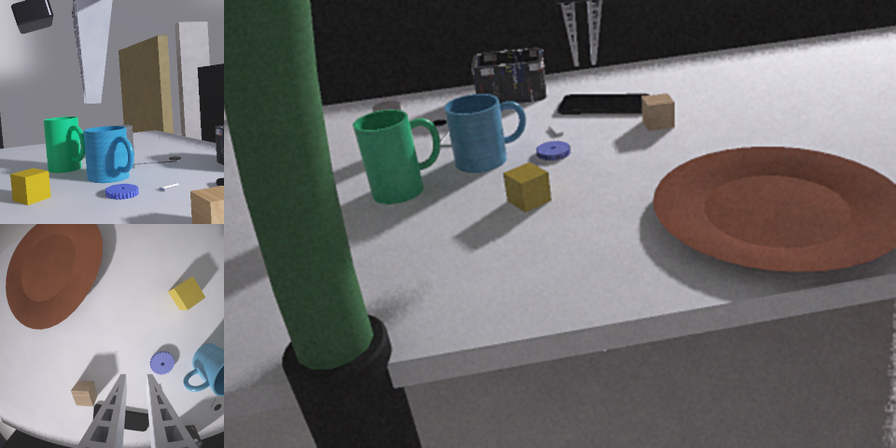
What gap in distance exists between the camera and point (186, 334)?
8.28 inches

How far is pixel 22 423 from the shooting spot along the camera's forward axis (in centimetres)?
38.7

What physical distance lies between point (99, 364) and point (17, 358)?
0.811ft

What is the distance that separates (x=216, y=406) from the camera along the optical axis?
0.224m

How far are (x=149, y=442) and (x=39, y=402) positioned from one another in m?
0.346

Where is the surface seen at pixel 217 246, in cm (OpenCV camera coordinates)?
(20.6, -19.4, 15.8)

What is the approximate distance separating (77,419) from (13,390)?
0.812 feet

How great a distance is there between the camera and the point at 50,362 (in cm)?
27.4

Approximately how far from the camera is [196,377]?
222 millimetres

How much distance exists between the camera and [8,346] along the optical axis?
0.296 meters

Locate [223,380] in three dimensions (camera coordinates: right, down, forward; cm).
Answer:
(20.3, 8.5, 16.5)

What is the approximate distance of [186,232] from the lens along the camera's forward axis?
0.168 m

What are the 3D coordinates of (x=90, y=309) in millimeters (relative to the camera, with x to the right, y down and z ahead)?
(-40, -48, 233)

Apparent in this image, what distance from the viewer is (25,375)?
0.995ft

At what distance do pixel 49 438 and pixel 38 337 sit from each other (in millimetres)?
426

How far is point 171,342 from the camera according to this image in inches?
8.59

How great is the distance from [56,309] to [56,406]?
25.7cm
